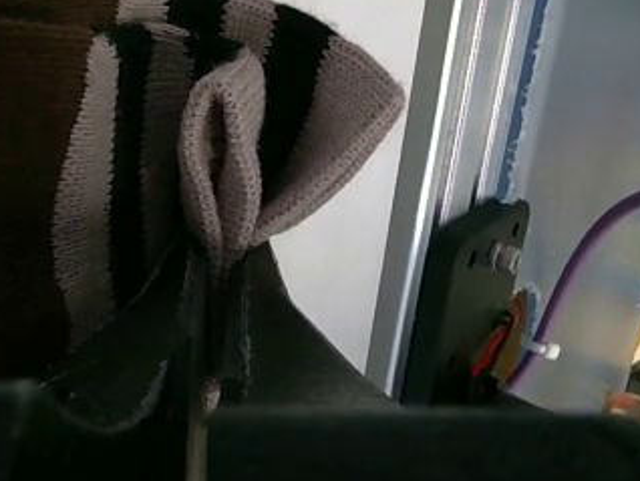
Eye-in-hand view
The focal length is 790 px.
Query: Which object lies further away from the lens, the point at x=383, y=107 or the point at x=395, y=244?
[1] the point at x=383, y=107
[2] the point at x=395, y=244
Result: 2
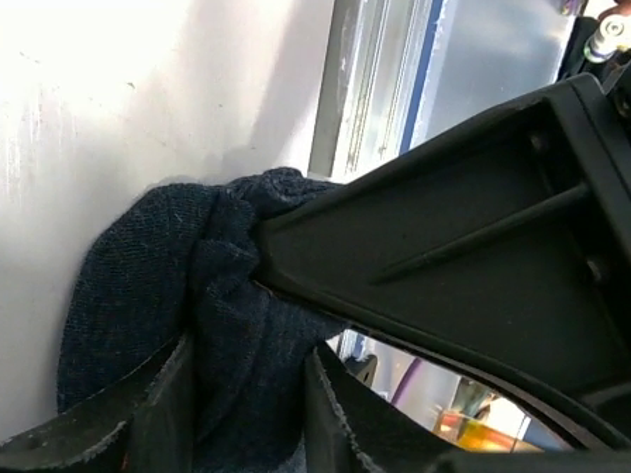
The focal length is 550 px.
Query: Which object lies further away from the lens, the point at x=16, y=287 or the point at x=323, y=31?
[1] the point at x=323, y=31
[2] the point at x=16, y=287
Result: 1
